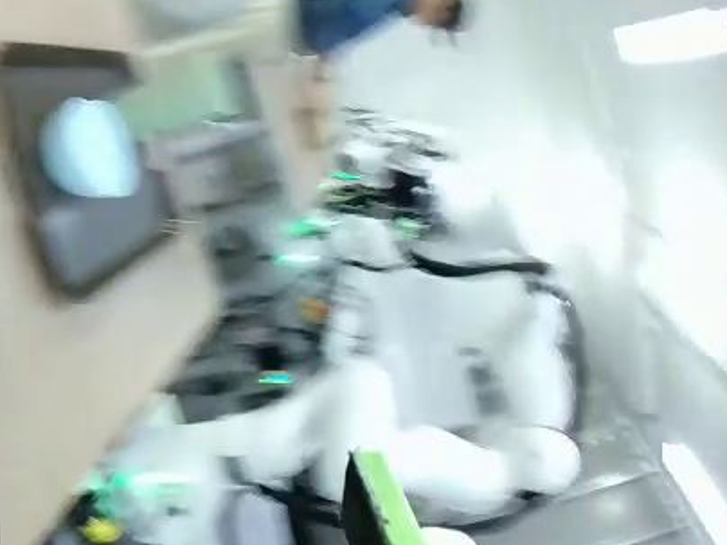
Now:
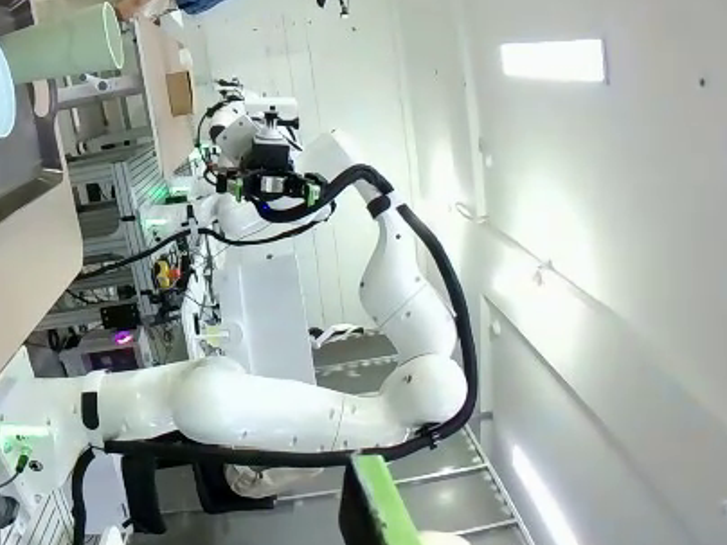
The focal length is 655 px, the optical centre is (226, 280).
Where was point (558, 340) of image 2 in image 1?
[715, 333]
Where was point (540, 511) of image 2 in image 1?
[710, 514]
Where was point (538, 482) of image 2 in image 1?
[706, 484]
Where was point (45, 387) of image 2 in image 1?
[187, 433]
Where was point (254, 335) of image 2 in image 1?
[410, 362]
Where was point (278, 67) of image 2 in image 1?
[404, 88]
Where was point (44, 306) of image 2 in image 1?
[177, 354]
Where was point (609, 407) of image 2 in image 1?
out of view
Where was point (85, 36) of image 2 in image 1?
[182, 87]
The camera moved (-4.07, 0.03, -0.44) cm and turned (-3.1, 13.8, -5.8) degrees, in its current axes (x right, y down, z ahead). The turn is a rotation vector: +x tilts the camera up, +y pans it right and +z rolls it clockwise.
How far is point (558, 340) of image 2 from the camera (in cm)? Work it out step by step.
Same point in image 1: (715, 333)
Lens distortion: too large to triangulate
Depth ~ 297.9 cm
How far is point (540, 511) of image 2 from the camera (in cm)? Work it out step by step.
Same point in image 1: (710, 514)
Lens distortion: too large to triangulate
Depth ~ 327.2 cm
